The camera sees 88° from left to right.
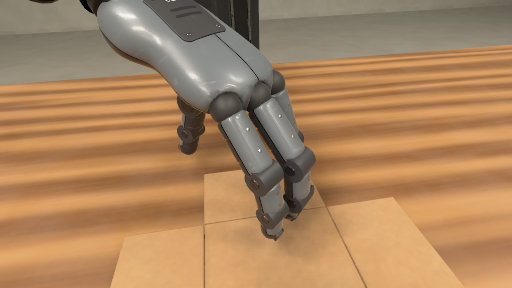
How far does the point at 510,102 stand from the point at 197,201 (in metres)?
0.438

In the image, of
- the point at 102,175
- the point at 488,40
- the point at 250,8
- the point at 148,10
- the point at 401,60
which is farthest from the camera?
the point at 488,40

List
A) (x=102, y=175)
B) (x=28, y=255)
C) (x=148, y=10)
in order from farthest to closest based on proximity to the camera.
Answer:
(x=102, y=175)
(x=28, y=255)
(x=148, y=10)

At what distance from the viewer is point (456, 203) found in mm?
221

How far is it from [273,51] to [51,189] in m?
3.277

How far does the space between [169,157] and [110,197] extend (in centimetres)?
6.8

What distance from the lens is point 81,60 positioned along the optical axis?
3.174 m

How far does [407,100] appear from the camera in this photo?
37.8 cm

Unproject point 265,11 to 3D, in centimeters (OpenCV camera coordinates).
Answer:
(17.6, -245.5, 489.3)

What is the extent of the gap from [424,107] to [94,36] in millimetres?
5027

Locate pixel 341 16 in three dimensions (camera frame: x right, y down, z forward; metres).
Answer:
(1.629, -2.429, 5.031)

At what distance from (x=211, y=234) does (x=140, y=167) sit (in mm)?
119

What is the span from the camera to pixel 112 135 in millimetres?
322

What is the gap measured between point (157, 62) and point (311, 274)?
16.1cm

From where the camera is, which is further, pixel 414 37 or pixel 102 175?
pixel 414 37

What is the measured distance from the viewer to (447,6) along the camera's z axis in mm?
5389

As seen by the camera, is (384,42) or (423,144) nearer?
(423,144)

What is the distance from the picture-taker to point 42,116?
1.204ft

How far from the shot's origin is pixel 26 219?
0.219m

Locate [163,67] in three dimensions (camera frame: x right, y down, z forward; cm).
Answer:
(-5.1, -4.2, 14.5)

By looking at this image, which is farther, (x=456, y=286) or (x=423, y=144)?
(x=423, y=144)

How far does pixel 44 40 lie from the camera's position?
13.324ft

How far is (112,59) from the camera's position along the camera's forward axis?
3.175 m
